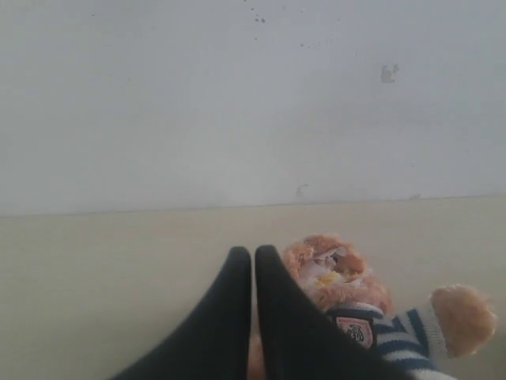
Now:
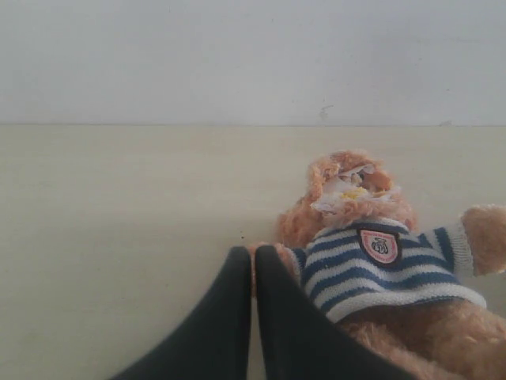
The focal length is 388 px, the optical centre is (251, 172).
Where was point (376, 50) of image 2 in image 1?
[342, 134]
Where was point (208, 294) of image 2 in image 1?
on the gripper
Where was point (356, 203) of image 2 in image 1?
[330, 290]
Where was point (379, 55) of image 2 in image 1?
[345, 139]
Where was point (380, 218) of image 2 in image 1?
[354, 304]
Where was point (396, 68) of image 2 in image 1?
[362, 149]
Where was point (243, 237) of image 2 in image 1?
hidden
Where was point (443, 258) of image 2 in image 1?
[417, 342]
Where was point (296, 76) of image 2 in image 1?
[271, 159]
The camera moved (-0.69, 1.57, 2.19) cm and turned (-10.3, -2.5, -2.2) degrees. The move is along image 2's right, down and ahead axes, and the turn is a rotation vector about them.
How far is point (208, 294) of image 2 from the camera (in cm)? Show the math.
In image 1: it moves with the camera, so can't triangulate
Estimated depth: about 8.5 cm
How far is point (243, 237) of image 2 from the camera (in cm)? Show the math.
In image 1: hidden, so can't triangulate
Estimated depth: about 43.0 cm
